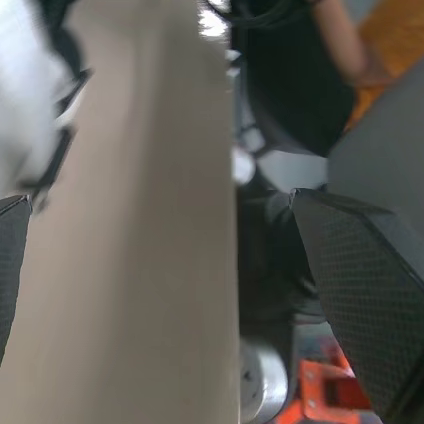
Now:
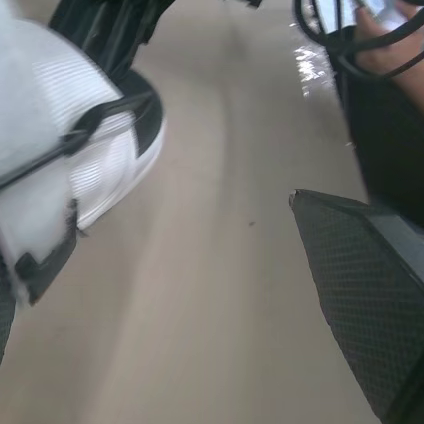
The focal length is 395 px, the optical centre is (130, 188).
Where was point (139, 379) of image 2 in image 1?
[65, 258]
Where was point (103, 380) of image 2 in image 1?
[42, 259]
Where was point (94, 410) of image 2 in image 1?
[37, 276]
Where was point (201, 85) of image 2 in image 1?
[117, 32]
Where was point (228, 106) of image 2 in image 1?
[138, 53]
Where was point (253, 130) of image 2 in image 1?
[156, 76]
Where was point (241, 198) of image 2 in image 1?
[141, 134]
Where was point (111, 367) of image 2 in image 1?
[47, 251]
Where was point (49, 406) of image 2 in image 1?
hidden
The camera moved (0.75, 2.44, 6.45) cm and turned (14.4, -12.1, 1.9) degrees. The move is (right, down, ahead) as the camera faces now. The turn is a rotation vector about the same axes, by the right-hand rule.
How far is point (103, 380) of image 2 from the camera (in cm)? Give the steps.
In image 1: (42, 259)
Lens distortion: small
Without the rotation = (42, 259) rotated by (-14.4, 12.1, -1.9) degrees = (128, 368)
Shift in x = 128 - 103 = 25 px
Pixels from centre = 128 - 130 = -2 px
Depth = (focal length * move right - pixels from centre * move ahead) / shift = (395 * 0.75 - (-2) * 6.45) / 25 = (296.25 - (-12.9)) / 25 = 309.15 / 25 = 12.4 cm
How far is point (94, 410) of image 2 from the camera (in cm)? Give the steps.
In image 1: (37, 276)
Lens distortion: small
Without the rotation = (37, 276) rotated by (-14.4, 12.1, -1.9) degrees = (123, 387)
Shift in x = 123 - 94 = 29 px
Pixels from centre = 123 - 130 = -7 px
Depth = (focal length * move right - pixels from centre * move ahead) / shift = (395 * 0.75 - (-7) * 6.45) / 29 = (296.25 - (-45.15)) / 29 = 341.4 / 29 = 11.8 cm
